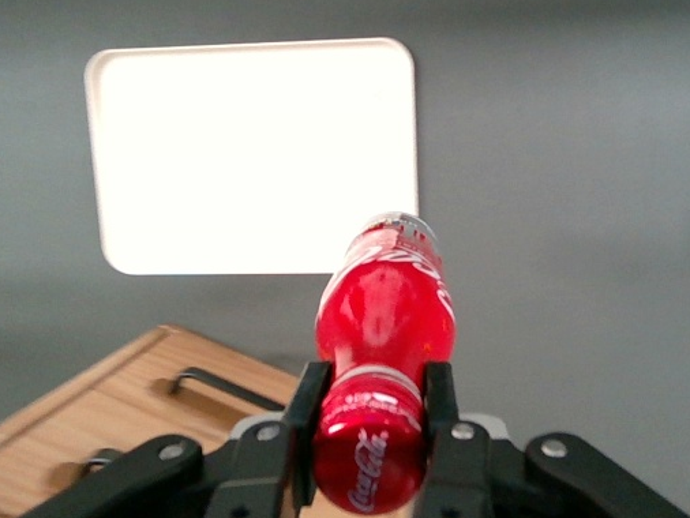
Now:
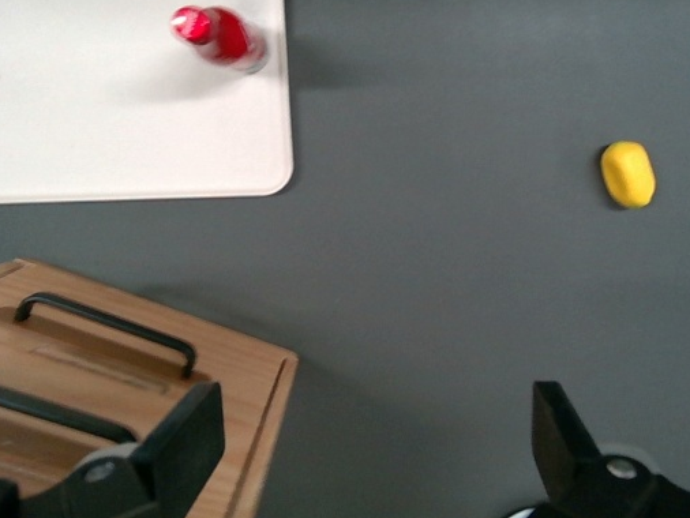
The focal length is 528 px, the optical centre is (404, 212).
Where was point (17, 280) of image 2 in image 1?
[165, 348]
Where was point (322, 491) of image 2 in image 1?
out of view
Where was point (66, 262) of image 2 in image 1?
[203, 329]
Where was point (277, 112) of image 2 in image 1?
[403, 192]
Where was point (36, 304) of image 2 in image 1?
[187, 379]
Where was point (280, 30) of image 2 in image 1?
[408, 115]
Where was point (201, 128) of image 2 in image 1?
[330, 207]
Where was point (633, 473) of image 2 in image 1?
on the gripper
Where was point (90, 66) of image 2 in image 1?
[234, 150]
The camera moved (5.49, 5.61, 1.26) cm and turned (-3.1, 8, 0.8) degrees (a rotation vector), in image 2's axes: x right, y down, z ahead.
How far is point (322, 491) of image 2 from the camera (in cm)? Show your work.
Match in image 1: out of view, so can't triangulate
Depth ≈ 68.9 cm
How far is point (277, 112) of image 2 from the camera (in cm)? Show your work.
Match in image 1: (403, 192)
Lens distortion: small
Corrected for the turn = (403, 192) rotated by (3.1, -8, -0.8) degrees = (328, 163)
Shift in x = 328 − 277 = 51 px
Pixels from centre = 328 − 404 = -76 px
Depth = (focal length × move right − pixels from centre × move ahead) / shift = (528 × 5.49 − (-76) × 1.26) / 51 = (2898.72 − (-95.76)) / 51 = 2994.48 / 51 = 58.7 cm
